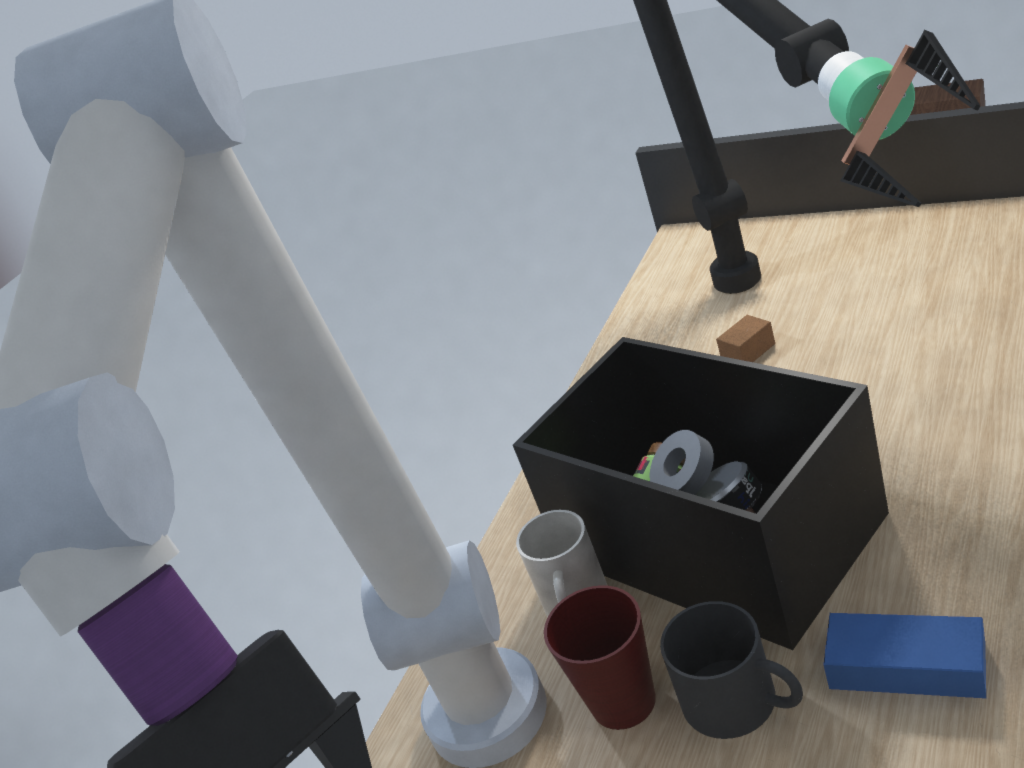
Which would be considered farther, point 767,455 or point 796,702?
point 767,455

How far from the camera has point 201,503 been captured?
10.778 feet

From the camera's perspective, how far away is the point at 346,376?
0.802 meters

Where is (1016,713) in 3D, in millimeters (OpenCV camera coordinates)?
(421, 275, 901)

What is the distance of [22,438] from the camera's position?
525mm

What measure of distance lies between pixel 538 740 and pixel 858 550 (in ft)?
1.218

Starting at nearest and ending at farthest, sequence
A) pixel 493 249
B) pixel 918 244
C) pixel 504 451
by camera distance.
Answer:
pixel 918 244
pixel 504 451
pixel 493 249

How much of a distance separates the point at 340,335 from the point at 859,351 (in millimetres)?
2744

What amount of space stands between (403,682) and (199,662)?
0.619 meters

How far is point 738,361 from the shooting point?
1127 mm

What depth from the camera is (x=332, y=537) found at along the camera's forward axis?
294.3cm

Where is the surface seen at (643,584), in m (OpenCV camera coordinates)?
(0.138, 0.211, 1.134)

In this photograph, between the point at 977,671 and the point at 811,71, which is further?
the point at 811,71

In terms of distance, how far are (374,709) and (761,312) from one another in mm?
1382

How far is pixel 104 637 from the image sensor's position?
54.6cm

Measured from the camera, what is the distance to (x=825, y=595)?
3.449ft

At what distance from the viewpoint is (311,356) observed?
766mm

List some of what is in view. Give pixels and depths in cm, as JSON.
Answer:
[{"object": "block", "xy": [906, 654], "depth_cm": 93.7}, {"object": "mug", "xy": [564, 567], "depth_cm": 107.4}]
